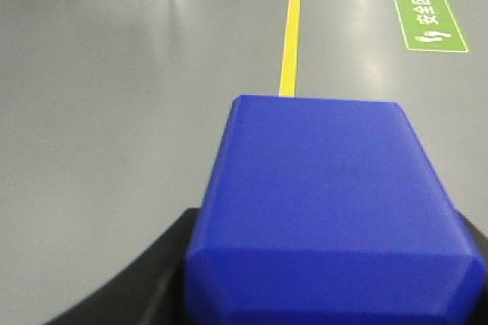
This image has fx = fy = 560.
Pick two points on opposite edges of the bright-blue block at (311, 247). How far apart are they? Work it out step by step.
Physical size ≈ 4.6 cm
Edge pixels: (188, 247), (476, 247)
Apparent size = 476 − 188 = 288 px
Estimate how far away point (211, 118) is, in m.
1.863
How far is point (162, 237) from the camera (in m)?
0.108
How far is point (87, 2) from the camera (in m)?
2.538
